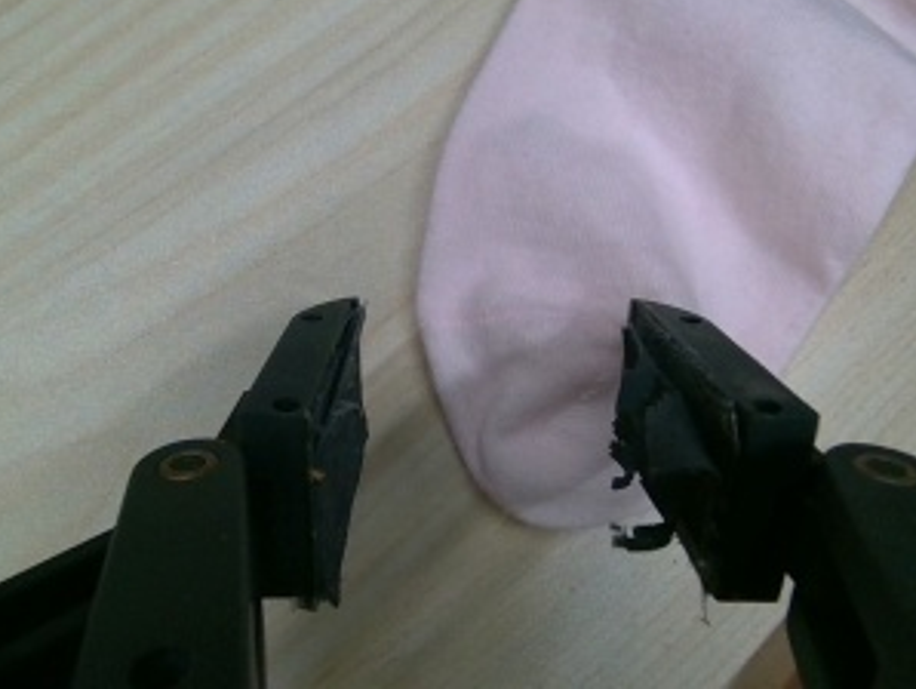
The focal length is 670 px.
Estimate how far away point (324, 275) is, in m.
0.125
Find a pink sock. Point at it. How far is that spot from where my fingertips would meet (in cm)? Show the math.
Where the fingertips would meet: at (493, 364), depth: about 11.4 cm
Pink sock: at (714, 93), depth: about 13.9 cm
Ahead = object depth - fingertip depth = 13.9 - 11.4 = 2.5 cm
Right of the fingertips: about 4.9 cm
Down from the fingertips: about -5.5 cm
Distance = sqrt(ahead^2 + right^2 + down^2) = sqrt(2.5^2 + 4.9^2 + (-5.5)^2) = 7.8 cm
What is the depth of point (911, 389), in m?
0.132
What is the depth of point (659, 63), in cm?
14.0
